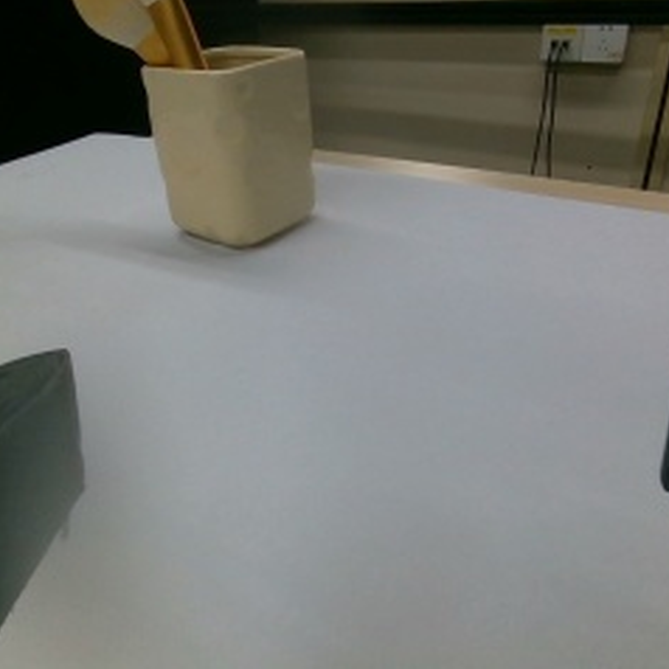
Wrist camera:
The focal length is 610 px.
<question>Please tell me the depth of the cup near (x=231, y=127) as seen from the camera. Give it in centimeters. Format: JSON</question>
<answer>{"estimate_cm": 34.7}</answer>
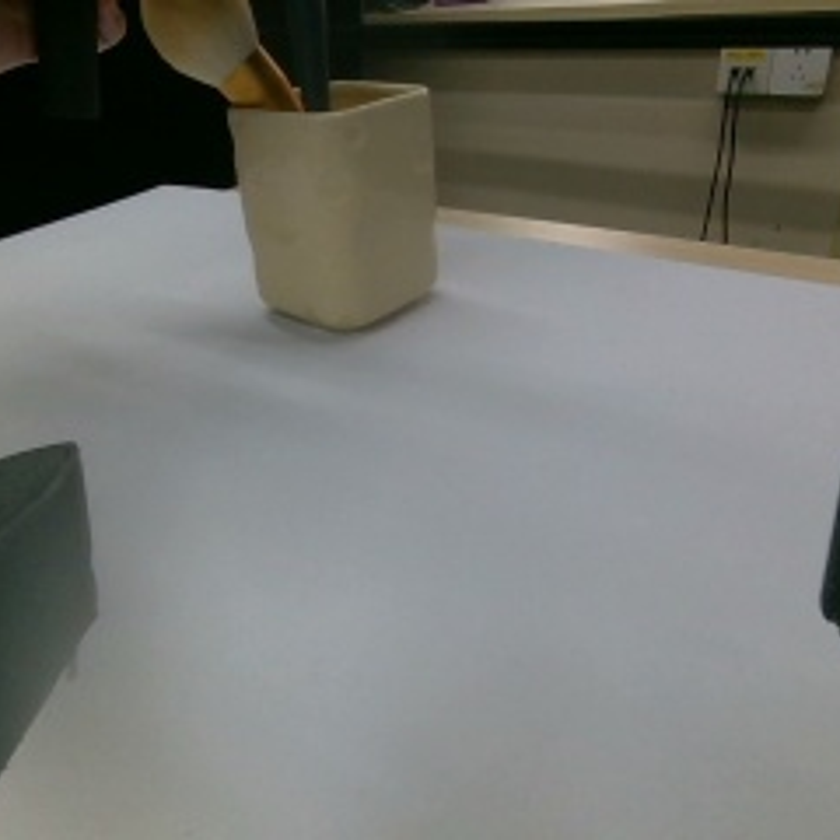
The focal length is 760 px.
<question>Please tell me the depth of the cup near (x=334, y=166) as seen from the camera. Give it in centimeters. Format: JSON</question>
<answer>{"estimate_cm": 34.3}</answer>
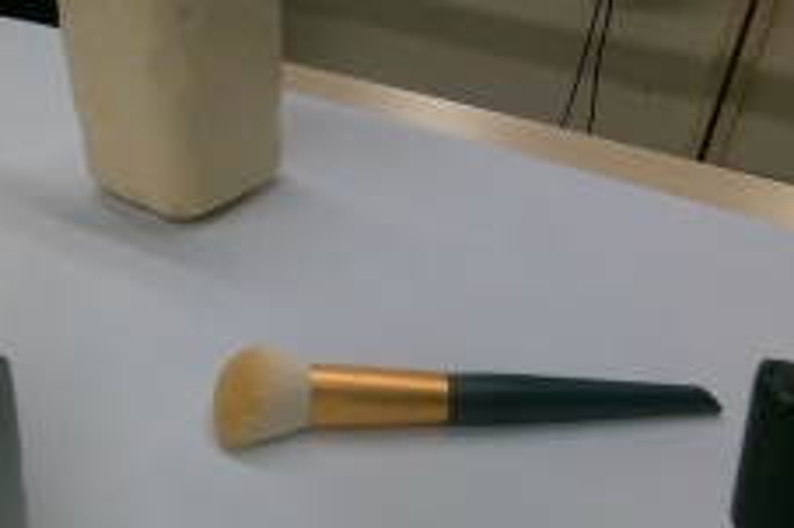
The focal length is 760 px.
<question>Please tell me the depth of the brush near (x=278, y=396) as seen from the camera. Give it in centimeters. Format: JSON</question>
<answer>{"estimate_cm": 24.3}</answer>
